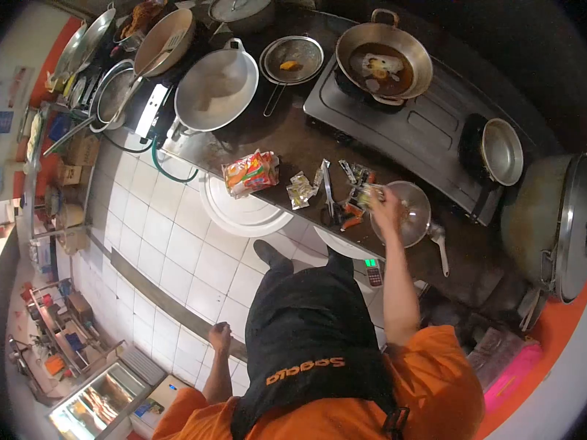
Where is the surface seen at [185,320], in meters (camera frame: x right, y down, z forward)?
(-0.947, 0.878, 1.656)

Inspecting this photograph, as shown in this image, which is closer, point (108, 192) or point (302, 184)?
point (302, 184)

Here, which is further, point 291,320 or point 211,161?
point 211,161

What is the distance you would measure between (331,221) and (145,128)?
2.659ft

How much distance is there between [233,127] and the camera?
0.703 metres

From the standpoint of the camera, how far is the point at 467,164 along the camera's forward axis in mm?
516

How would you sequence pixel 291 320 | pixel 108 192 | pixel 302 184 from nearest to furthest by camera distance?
pixel 291 320 → pixel 302 184 → pixel 108 192

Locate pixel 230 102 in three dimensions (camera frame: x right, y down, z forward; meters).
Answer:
(-0.225, -0.419, 0.700)

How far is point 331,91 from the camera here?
0.541 m

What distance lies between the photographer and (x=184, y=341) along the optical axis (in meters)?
1.688

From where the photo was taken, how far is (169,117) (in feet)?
2.463

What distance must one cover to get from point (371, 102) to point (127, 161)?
6.591 feet

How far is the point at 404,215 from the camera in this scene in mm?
654

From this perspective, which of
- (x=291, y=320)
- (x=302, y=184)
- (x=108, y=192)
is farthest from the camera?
(x=108, y=192)

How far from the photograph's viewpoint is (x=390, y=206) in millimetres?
500

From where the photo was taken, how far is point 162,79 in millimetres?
626

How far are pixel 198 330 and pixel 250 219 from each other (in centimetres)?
131.5

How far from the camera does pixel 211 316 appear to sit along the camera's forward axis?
5.190ft

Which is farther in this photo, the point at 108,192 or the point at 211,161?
the point at 108,192

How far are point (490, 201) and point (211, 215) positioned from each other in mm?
1123

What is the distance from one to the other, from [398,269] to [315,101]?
48.0 centimetres

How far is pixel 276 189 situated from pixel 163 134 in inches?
21.85

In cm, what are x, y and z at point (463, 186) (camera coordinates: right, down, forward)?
(52.1, -10.4, 53.6)
